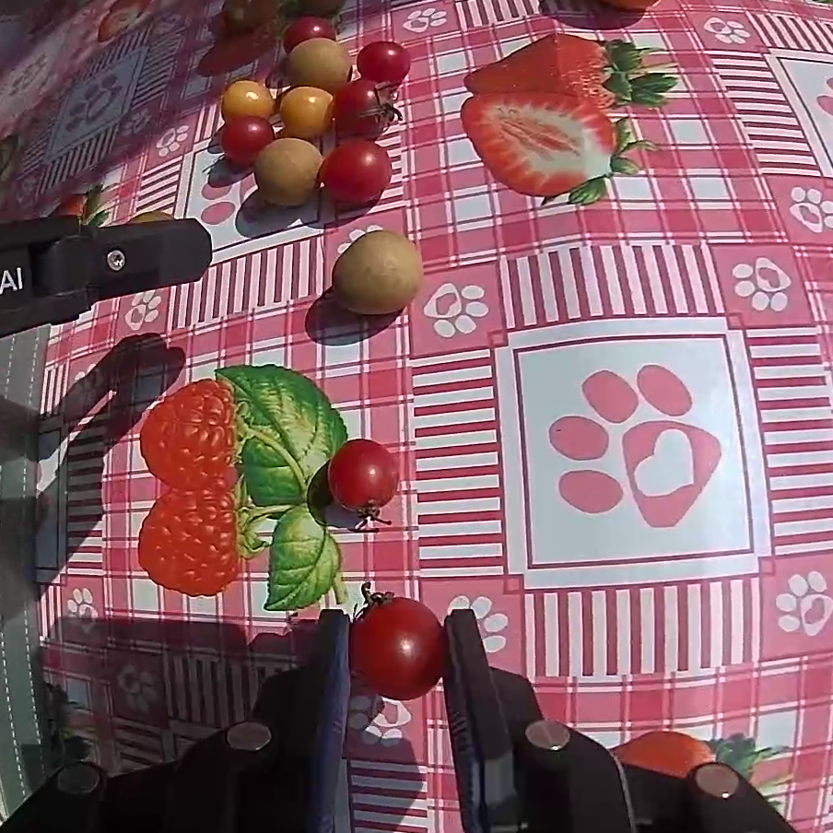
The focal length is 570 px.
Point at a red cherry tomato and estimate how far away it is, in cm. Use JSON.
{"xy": [399, 645], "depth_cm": 11.0}
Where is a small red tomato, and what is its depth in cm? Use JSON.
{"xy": [246, 137], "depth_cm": 18.9}
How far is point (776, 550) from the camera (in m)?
0.132
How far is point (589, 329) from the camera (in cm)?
15.4
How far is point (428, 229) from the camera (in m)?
0.176
